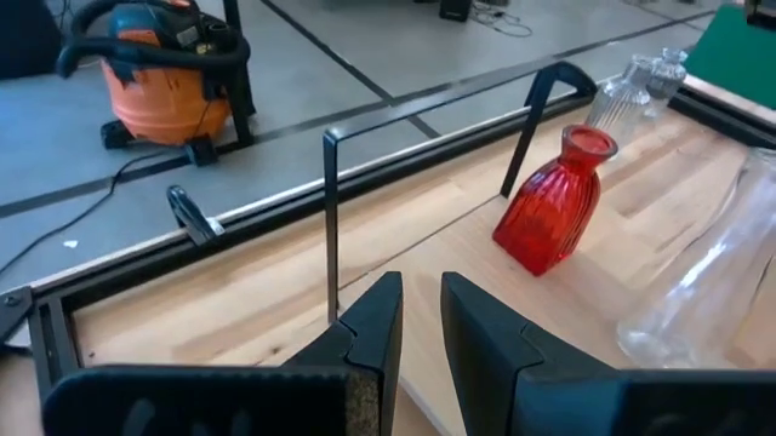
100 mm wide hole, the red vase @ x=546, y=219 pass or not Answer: Yes.
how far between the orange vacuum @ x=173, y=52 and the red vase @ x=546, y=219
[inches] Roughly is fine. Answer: 62 in.
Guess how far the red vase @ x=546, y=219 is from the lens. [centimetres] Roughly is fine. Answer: 30 cm.
